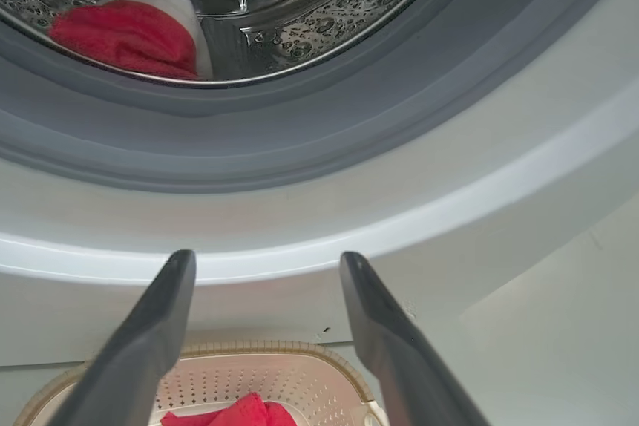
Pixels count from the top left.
By my estimate, the red garment at (121, 33) is 0.18 m from the camera.
In the real world, the longest dimension of the red garment at (121, 33) is about 0.07 m.
